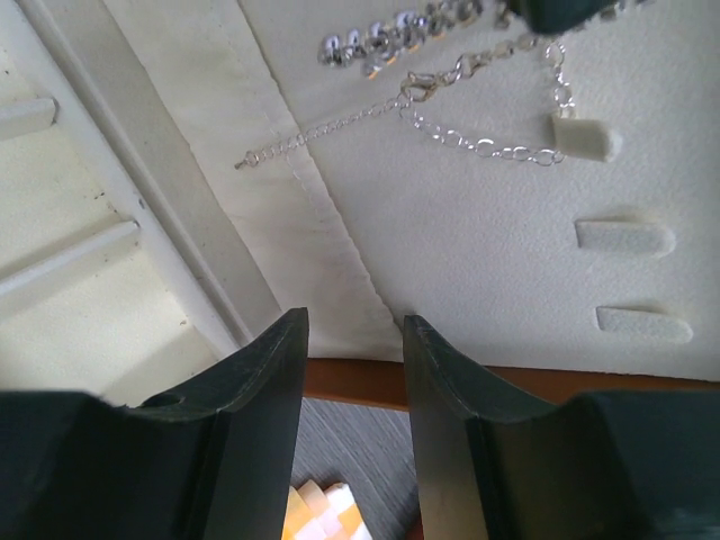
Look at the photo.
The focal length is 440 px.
Weighing point (510, 297) against point (477, 509) for camera distance, the nearer is point (477, 509).
Point (234, 119) appears at a camera distance of 13.3 centimeters.
The distance from point (53, 179) to point (286, 169) is 10.9 centimeters.
The z-distance from the camera to point (286, 169) is 13.5 centimeters.
Point (642, 55) lies at a distance from point (477, 509) of about 8.0 centimeters.
Point (53, 179) appears at a camera distance of 17.5 centimeters.
The range from the camera to point (298, 450) is 26.5 centimeters.
